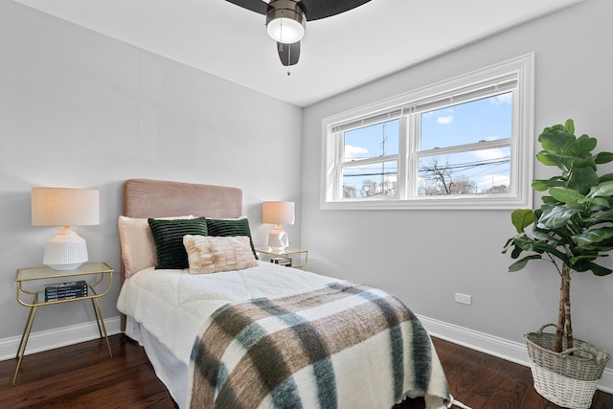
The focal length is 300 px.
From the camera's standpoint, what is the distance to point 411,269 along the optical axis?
120 inches

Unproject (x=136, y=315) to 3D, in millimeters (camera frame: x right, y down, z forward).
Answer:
(-1265, 827, 2225)

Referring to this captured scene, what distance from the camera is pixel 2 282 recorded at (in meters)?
2.25

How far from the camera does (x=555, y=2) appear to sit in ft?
7.06

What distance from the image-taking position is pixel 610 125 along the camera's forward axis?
2020 millimetres

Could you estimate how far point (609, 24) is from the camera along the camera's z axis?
79.8 inches

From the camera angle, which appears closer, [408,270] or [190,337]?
[190,337]

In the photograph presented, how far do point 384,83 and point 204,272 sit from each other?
2.71 metres

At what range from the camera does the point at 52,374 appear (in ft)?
6.74

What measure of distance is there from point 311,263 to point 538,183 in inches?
107

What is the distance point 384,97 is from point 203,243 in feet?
8.10

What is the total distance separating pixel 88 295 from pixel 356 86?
3391 millimetres

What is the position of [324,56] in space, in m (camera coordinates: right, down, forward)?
(0.17, -1.43, 2.91)

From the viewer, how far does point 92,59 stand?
2.62 m

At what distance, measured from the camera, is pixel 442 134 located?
9.87 feet

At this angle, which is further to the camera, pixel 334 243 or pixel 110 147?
pixel 334 243

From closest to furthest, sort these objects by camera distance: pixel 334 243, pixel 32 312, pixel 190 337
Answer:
pixel 190 337 → pixel 32 312 → pixel 334 243

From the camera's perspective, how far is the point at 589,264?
6.09 feet

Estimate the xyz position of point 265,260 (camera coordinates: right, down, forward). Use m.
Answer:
(-0.53, 0.72, 3.87)

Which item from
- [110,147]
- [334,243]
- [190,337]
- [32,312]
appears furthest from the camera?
[334,243]

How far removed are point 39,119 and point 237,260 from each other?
1929 millimetres

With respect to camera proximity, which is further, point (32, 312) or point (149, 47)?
point (149, 47)

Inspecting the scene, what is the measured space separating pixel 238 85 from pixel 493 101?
107 inches
